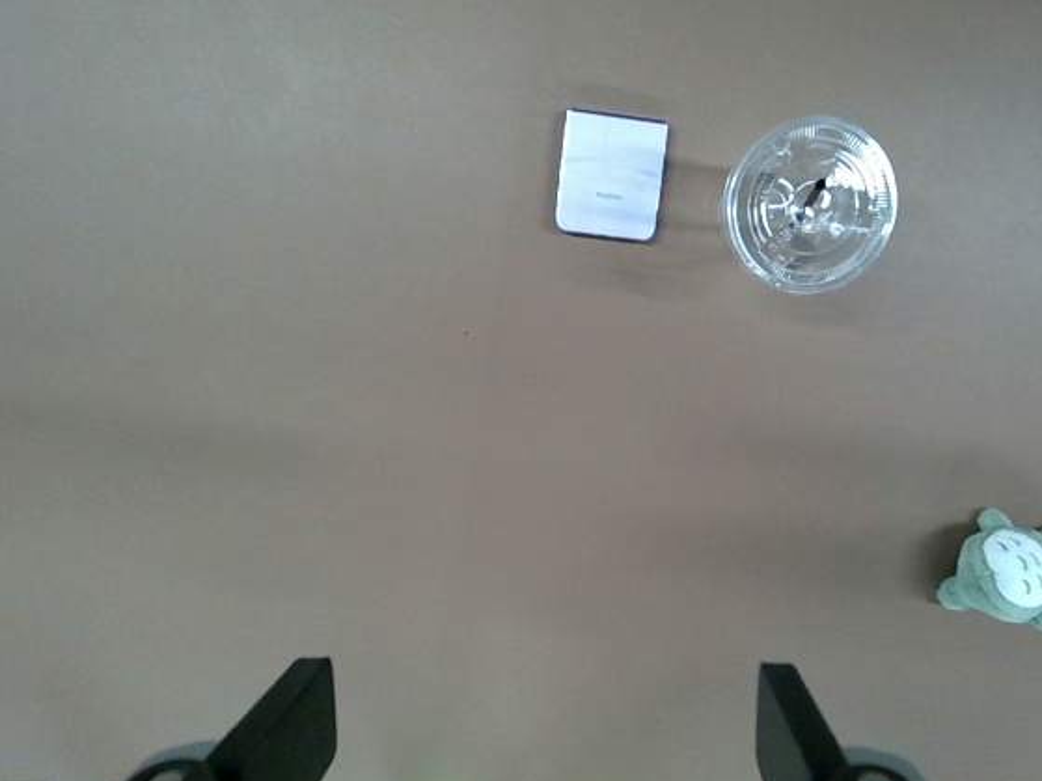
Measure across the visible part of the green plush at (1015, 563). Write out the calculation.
Physical span: about 7.7 cm
Opposite edges: (1001, 620), (1025, 528)
Apparent span = sqrt((1025 - 1001)^2 + (620 - 528)^2) = 95 px
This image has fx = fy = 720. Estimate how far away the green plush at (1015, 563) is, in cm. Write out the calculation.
Depth = focal length * physical span / apparent span = 720 * 7.7 / 95 = 58.4 cm
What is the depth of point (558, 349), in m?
0.57
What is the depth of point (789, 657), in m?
0.65
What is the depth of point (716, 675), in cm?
65.4
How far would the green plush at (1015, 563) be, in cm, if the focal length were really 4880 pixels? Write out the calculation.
Depth = focal length * physical span / apparent span = 4880 * 7.7 / 95 = 395.5 cm
